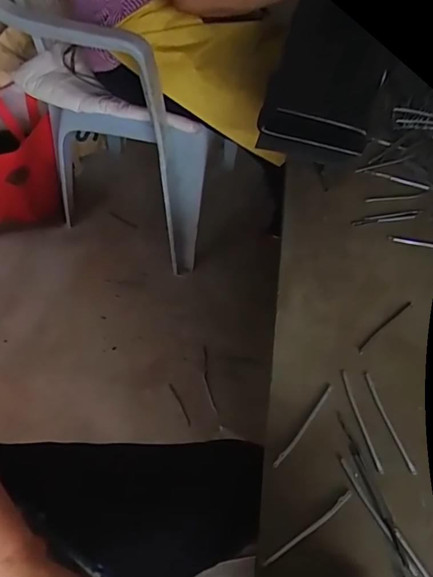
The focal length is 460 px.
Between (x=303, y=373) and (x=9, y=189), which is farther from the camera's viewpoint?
(x=9, y=189)

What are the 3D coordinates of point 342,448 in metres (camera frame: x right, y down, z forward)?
(0.124, 0.157, 0.448)

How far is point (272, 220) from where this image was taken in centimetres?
123.7

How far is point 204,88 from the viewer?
0.921 metres

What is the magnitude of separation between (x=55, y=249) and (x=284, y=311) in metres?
0.774

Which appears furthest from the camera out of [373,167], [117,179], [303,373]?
[117,179]

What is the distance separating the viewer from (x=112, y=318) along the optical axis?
1.096 meters

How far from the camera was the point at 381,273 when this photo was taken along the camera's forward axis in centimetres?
59.7

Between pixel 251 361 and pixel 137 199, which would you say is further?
pixel 137 199

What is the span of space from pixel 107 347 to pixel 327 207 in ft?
2.057

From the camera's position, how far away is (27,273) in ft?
3.526

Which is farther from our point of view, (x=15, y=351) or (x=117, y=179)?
(x=117, y=179)

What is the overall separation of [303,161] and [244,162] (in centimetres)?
69.2

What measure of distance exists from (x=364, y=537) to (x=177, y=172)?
0.807 meters

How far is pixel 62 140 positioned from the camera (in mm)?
1002

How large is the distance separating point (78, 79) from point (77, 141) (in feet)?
1.202

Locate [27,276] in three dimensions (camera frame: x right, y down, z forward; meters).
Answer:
(-0.443, -0.028, 1.070)

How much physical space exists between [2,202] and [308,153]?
78.9cm

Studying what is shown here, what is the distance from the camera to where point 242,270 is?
1.230m

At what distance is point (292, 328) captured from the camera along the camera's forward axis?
1.730 feet

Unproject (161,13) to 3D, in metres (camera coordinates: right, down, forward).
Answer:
(-0.100, -0.497, 0.824)

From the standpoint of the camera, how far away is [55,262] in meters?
1.110

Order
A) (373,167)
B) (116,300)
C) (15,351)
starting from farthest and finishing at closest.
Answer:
(116,300), (15,351), (373,167)
